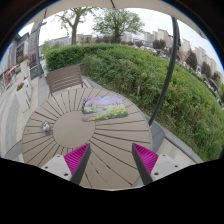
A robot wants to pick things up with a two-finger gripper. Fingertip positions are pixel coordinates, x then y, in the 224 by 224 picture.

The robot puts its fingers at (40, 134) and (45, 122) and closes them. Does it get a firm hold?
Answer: No

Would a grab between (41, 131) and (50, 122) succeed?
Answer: Yes

